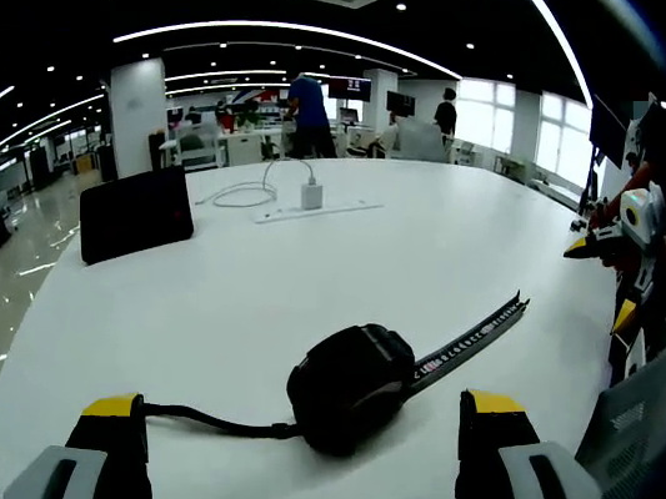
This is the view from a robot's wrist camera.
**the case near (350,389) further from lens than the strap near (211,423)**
no

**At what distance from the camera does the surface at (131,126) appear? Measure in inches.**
about 149.8 in

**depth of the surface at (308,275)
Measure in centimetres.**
about 34.6 cm

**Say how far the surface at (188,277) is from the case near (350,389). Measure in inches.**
about 11.3 in

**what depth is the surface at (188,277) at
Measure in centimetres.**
about 32.2 cm

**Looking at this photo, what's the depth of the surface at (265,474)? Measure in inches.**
about 5.0 in

